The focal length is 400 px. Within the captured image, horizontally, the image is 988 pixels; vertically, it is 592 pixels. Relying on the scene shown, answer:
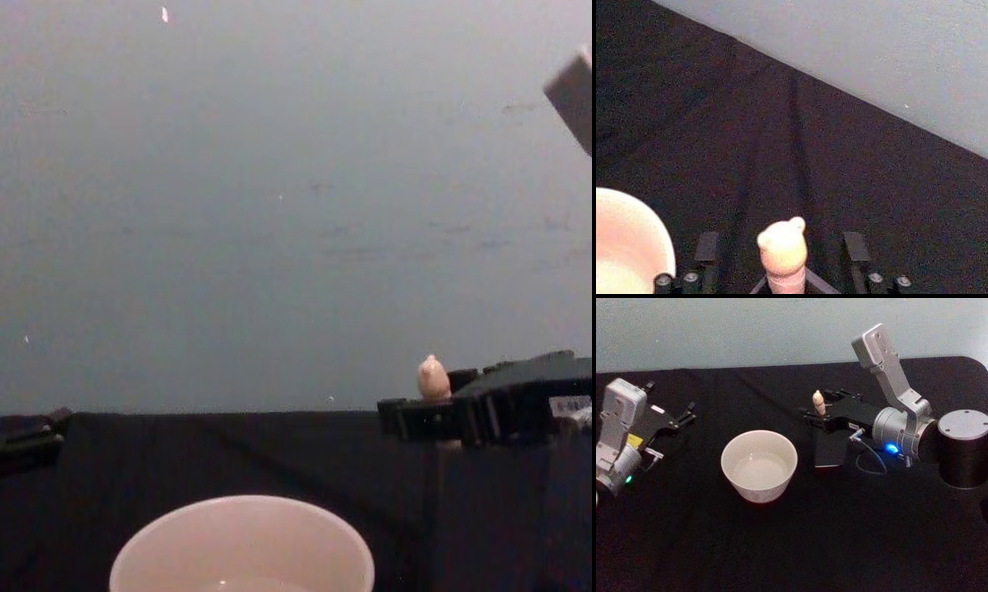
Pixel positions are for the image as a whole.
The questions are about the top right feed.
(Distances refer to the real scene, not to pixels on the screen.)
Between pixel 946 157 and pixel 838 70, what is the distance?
15.2cm

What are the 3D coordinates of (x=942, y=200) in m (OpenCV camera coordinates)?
(0.135, 0.047, 0.372)

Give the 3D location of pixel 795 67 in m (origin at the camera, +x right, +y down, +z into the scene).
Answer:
(0.004, -0.101, 0.504)

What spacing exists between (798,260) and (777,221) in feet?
0.65

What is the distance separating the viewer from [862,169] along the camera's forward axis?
389 millimetres

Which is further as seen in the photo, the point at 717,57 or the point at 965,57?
the point at 717,57

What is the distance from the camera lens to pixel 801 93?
0.46m

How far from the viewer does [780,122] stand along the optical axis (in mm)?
424

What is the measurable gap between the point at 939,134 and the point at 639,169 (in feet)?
1.02

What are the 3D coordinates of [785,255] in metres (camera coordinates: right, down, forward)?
(-0.003, 0.038, 0.146)

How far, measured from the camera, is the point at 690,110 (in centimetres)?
42.7

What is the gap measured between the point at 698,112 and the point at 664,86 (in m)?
0.06

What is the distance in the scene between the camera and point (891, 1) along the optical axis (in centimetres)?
38.2

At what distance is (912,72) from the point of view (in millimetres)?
415

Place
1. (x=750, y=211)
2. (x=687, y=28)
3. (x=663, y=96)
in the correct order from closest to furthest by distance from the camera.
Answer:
(x=750, y=211) < (x=663, y=96) < (x=687, y=28)

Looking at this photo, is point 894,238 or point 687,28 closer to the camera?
point 894,238

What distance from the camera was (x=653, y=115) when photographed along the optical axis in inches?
16.42

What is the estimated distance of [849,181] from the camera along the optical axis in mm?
379

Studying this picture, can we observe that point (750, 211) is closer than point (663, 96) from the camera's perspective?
Yes

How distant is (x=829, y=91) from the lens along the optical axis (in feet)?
1.52

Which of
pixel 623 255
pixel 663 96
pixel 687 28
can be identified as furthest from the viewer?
pixel 687 28

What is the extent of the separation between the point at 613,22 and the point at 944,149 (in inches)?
18.20

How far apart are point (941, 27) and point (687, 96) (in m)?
0.27
